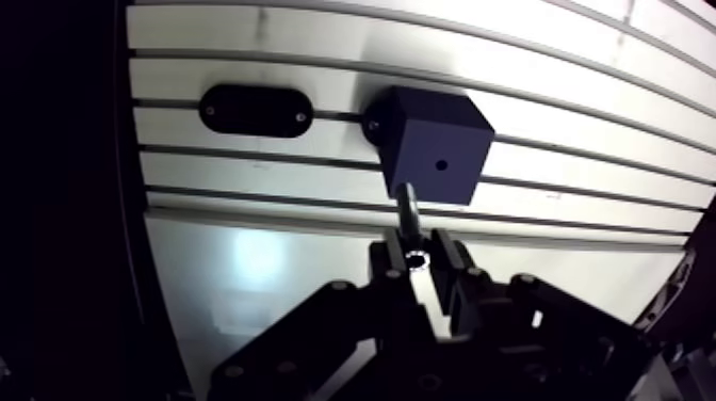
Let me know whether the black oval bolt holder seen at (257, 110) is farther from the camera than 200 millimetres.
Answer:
Yes
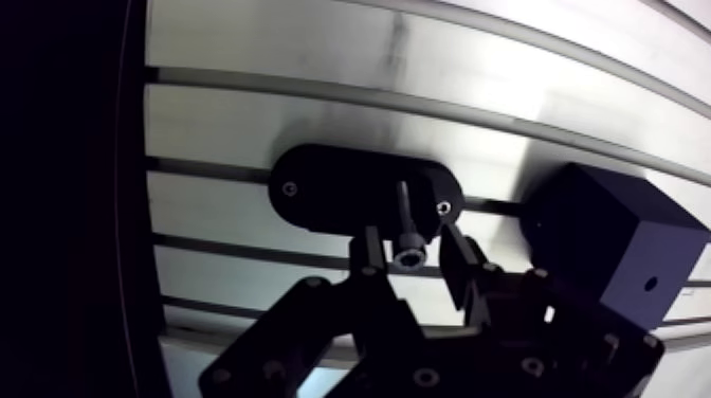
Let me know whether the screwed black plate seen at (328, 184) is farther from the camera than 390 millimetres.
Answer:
No
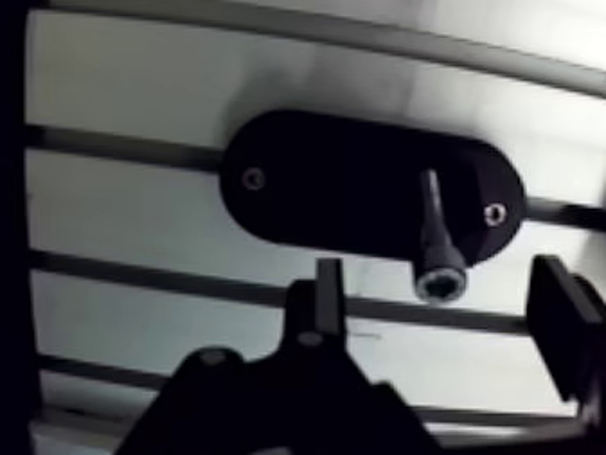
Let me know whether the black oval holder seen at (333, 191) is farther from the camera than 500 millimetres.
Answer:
No
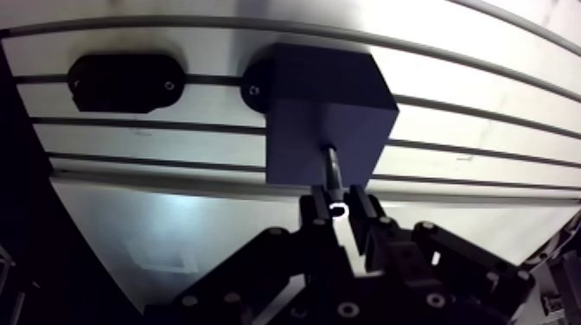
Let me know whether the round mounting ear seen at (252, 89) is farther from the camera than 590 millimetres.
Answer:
No
